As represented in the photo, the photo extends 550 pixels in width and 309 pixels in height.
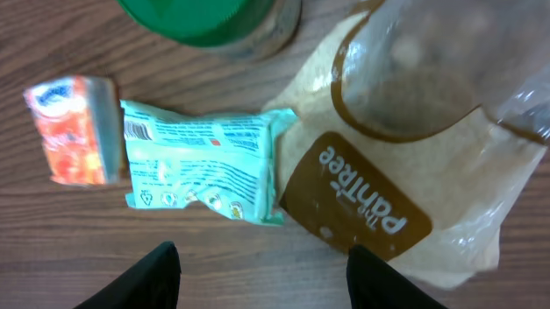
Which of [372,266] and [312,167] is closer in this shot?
[372,266]

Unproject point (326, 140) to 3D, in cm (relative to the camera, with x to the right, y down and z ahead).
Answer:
(2.8, -0.8, 15.3)

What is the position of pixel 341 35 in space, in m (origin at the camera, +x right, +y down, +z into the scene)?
(0.040, -0.071, 0.169)

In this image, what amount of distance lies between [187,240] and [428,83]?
0.200 metres

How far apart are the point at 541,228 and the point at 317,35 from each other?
0.578 ft

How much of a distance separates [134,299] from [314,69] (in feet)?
0.499

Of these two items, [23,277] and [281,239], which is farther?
[23,277]

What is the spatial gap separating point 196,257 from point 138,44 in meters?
0.166

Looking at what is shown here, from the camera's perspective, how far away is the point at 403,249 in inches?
5.46

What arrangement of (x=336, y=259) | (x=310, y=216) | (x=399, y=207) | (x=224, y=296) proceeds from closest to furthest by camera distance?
1. (x=399, y=207)
2. (x=310, y=216)
3. (x=336, y=259)
4. (x=224, y=296)

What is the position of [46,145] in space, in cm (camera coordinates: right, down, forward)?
(-16.5, -0.6, 20.1)

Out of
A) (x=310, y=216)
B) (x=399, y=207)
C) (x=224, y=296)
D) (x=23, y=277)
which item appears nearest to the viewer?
(x=399, y=207)

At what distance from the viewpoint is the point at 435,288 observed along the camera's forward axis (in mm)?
189

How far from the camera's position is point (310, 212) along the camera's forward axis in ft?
0.516

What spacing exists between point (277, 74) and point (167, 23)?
0.087 meters

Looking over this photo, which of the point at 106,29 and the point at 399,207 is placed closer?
the point at 399,207

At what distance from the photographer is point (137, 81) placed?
8.07 inches

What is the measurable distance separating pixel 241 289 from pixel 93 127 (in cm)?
16.2

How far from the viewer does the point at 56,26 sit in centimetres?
21.0

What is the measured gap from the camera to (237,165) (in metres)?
0.167

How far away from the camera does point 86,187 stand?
233 millimetres

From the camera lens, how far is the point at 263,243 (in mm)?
209

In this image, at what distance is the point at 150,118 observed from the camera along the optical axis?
0.573ft
